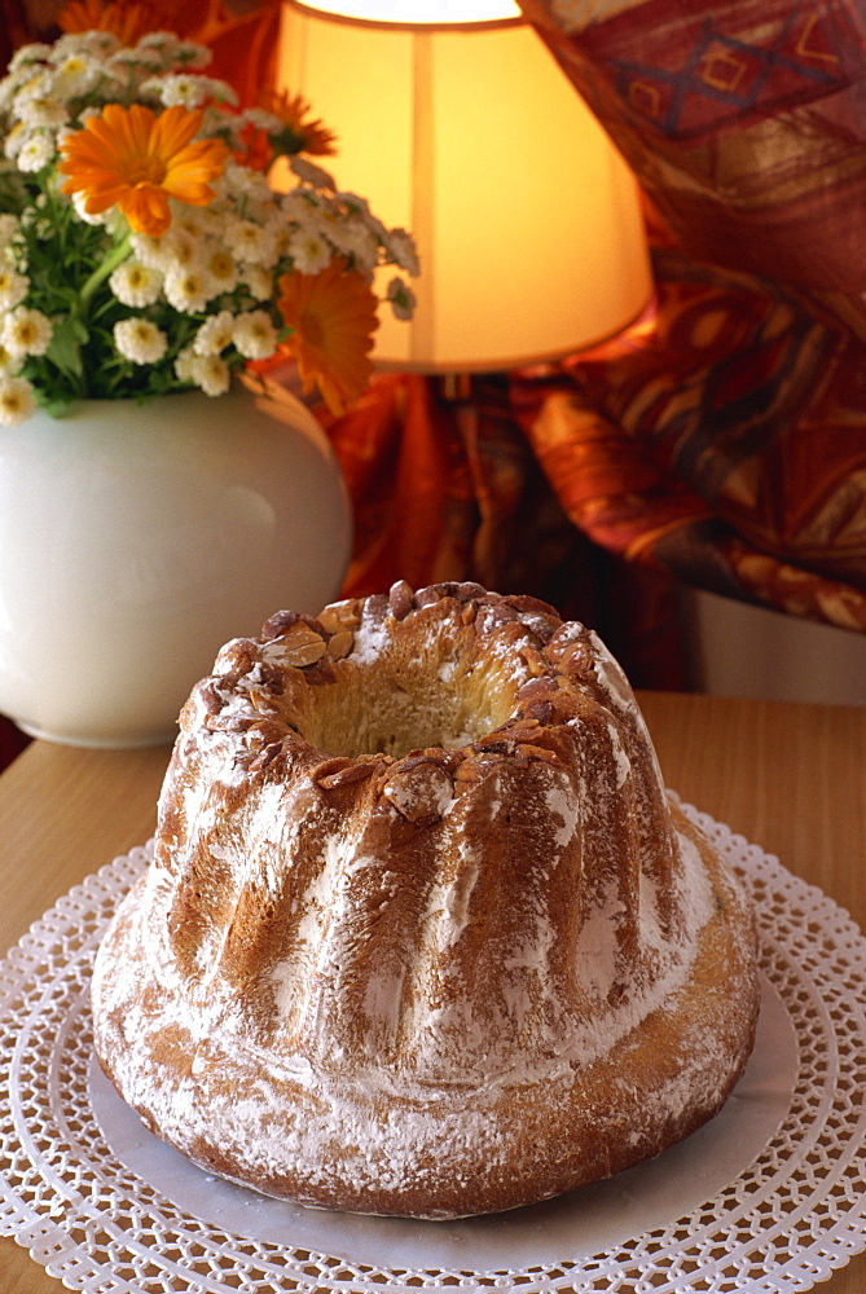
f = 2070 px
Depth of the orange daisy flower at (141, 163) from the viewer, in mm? 841 millimetres
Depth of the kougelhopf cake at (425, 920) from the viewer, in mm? 700 millimetres
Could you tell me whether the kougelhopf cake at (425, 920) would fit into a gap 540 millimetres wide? yes
